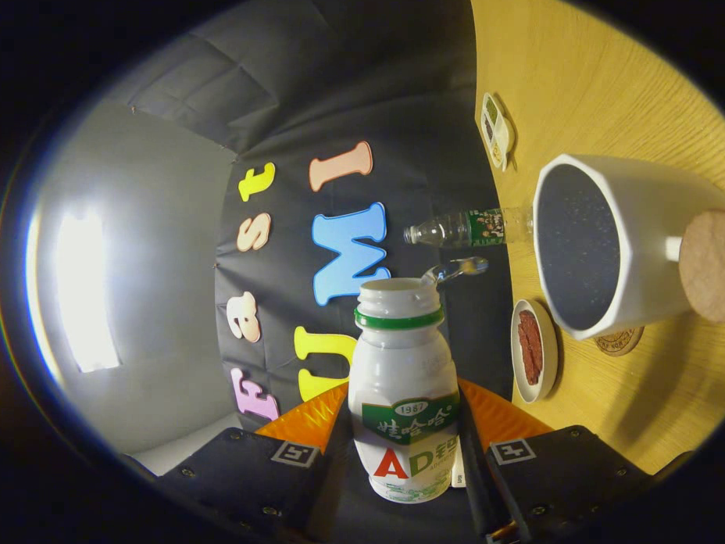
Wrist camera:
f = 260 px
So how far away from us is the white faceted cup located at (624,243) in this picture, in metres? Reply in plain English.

The distance between the lens and the white faceted cup located at (624,243) is 0.038 metres.

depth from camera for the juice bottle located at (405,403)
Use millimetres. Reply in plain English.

The juice bottle located at (405,403) is at a depth of 91 millimetres.

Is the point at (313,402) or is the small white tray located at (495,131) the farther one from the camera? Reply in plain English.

Between the point at (313,402) and the small white tray located at (495,131), the one lying at greater depth is the small white tray located at (495,131).

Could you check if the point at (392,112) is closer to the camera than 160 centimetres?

yes

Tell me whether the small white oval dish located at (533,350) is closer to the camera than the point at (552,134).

no

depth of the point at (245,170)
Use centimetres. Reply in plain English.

The point at (245,170) lies at roughly 114.1 centimetres from the camera.

